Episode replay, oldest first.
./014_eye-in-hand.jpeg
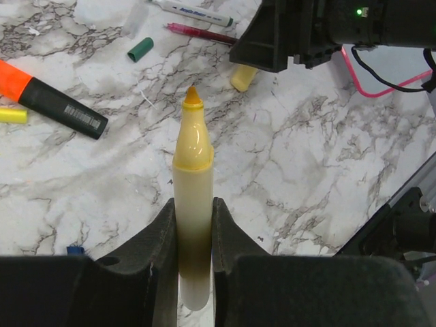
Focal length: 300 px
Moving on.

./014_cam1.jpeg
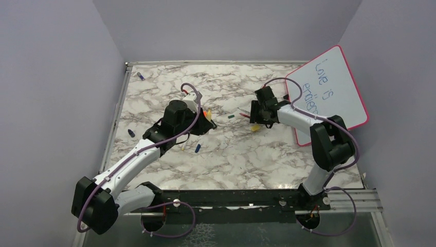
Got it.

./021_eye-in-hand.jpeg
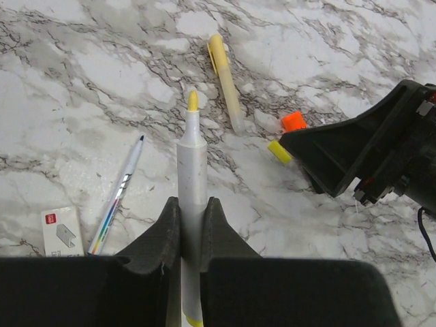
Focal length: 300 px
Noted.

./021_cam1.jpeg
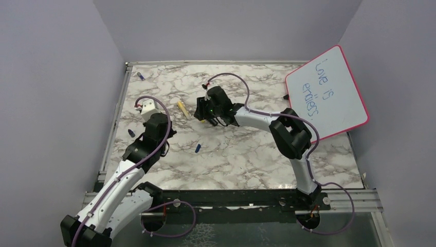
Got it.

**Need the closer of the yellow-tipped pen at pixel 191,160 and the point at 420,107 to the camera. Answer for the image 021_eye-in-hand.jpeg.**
the yellow-tipped pen at pixel 191,160

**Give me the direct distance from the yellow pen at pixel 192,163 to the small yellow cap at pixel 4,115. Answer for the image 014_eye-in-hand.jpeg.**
0.231 m

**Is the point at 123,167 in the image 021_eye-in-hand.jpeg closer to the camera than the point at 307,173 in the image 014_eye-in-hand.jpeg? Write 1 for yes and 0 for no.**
1

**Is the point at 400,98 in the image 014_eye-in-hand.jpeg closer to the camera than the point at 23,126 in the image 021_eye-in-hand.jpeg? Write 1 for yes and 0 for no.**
0

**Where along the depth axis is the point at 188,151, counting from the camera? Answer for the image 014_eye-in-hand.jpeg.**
0.098 m

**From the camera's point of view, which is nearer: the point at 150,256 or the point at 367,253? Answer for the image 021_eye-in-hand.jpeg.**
the point at 150,256

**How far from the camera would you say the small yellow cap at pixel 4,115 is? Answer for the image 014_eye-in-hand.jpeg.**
0.246 m

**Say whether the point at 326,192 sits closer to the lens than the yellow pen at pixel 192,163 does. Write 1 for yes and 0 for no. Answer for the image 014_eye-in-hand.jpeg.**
0

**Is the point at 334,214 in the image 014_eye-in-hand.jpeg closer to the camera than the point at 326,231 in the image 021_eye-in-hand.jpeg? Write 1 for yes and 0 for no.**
0

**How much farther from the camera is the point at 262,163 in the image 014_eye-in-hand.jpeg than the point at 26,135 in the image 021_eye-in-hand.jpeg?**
0.103 m

